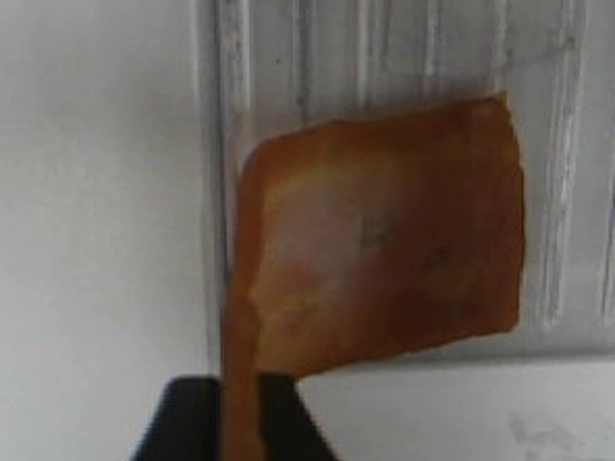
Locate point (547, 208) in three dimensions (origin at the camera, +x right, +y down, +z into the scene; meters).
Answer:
(0.042, -0.004, 0.183)

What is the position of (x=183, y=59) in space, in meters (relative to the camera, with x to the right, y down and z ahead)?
(-0.020, -0.028, 0.165)

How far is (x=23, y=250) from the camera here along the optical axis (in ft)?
0.573

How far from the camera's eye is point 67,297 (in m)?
0.179

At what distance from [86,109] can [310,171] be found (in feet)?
0.126

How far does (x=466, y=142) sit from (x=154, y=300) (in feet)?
0.199

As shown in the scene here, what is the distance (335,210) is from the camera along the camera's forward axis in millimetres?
170

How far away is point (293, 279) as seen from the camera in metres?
0.171

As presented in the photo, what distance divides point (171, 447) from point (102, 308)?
3.39 inches

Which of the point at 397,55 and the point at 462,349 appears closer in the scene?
the point at 397,55

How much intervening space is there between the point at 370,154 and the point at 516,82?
0.028 metres

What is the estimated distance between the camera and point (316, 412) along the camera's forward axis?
0.635ft

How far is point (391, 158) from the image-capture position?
0.170 m

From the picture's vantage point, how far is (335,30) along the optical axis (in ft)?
0.547

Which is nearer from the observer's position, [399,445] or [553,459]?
[553,459]

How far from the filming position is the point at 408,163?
0.170 meters

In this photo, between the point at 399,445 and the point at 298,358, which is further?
the point at 399,445

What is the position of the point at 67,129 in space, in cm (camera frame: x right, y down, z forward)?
(-4.0, -1.7, 16.8)

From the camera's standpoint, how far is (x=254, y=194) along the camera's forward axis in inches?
6.56

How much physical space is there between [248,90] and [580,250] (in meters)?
0.066
